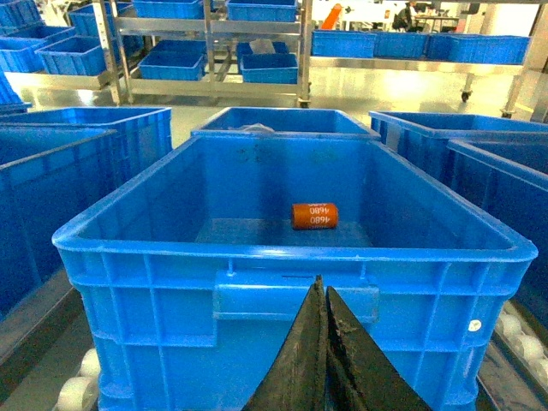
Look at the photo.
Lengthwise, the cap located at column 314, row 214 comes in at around 8.2 cm.
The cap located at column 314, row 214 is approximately 4.5 cm in width.
